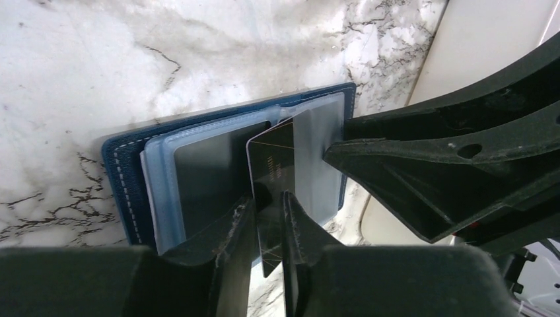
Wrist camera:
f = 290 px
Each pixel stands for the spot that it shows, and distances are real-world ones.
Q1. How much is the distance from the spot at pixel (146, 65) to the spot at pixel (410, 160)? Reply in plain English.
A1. The estimated distance from the spot at pixel (410, 160) to the spot at pixel (146, 65) is 13.0 cm.

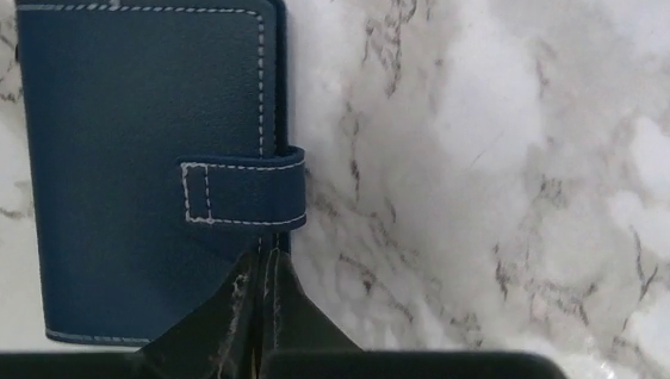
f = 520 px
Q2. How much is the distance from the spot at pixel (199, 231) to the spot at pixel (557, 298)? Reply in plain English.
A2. The estimated distance from the spot at pixel (557, 298) to the spot at pixel (199, 231) is 10.8 cm.

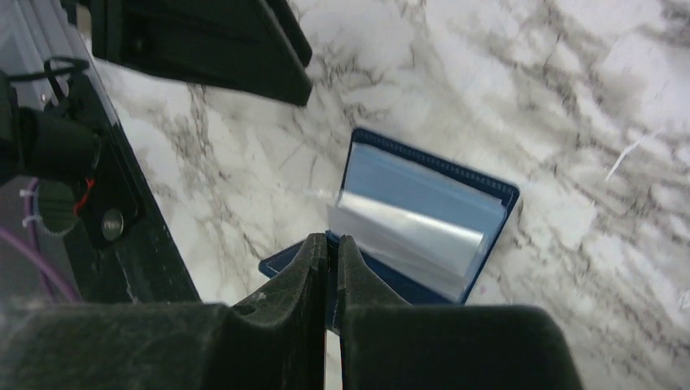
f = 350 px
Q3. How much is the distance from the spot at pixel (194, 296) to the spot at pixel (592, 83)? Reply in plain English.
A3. The estimated distance from the spot at pixel (592, 83) to the spot at pixel (194, 296) is 32.9 cm.

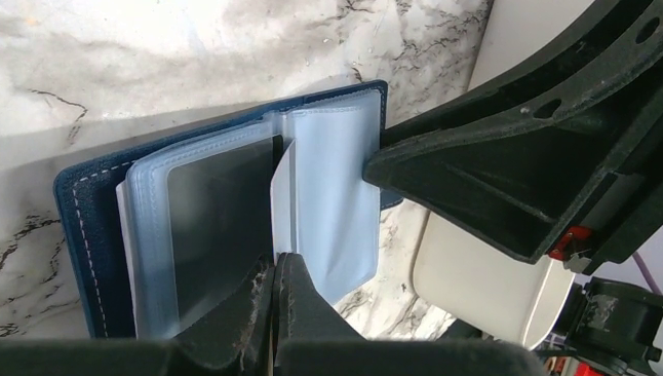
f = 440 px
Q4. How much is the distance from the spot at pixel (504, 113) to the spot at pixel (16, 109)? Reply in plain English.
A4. The estimated distance from the spot at pixel (16, 109) to the spot at pixel (504, 113) is 15.4 cm.

